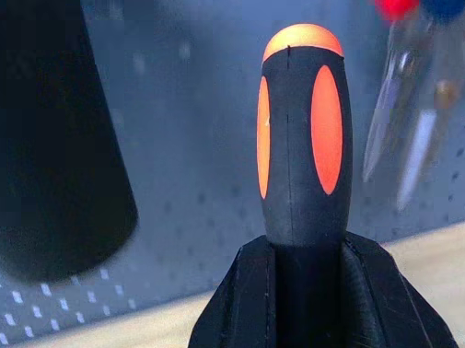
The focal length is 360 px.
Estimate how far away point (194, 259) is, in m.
0.32
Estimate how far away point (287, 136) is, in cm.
8.4
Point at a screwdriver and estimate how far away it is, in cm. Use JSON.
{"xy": [305, 156], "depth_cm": 8.3}
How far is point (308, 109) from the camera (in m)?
0.08
